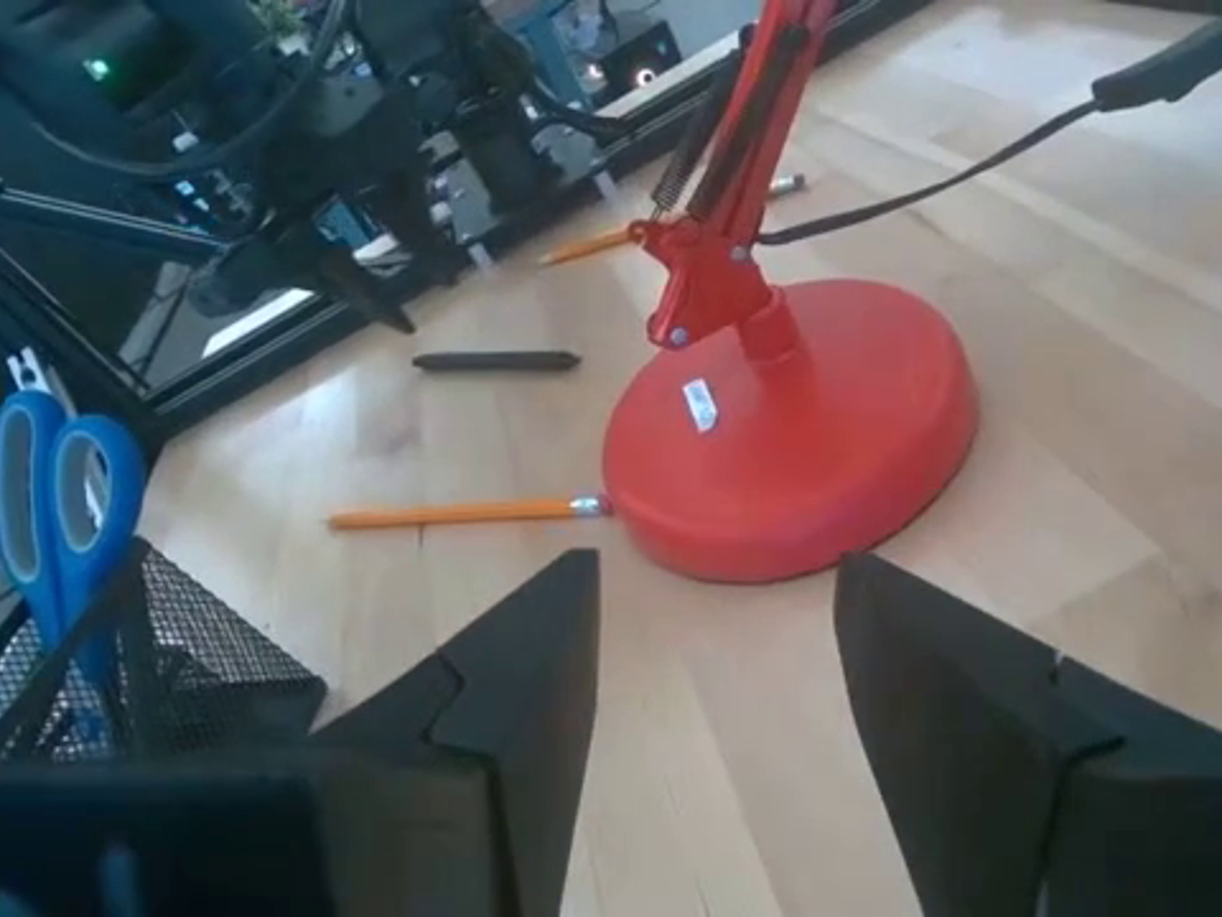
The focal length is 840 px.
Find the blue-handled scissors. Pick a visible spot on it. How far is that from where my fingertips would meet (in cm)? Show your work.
Where the fingertips would meet: at (738, 606), depth ≈ 10.9 cm
Blue-handled scissors: at (59, 459), depth ≈ 27.1 cm
Forward = object depth − fingertip depth = 27.1 − 10.9 = 16.2 cm
Right of the fingertips ≈ -20.6 cm
Down from the fingertips ≈ -2.0 cm
Distance = √(forward² + right² + down²) = √(16.2² + (-20.6)² + (-2.0)²) = 26.3 cm
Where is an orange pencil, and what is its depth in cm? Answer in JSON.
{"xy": [581, 508], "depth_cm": 35.5}
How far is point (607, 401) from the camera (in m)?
0.414
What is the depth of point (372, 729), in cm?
6.3
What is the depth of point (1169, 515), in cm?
24.0
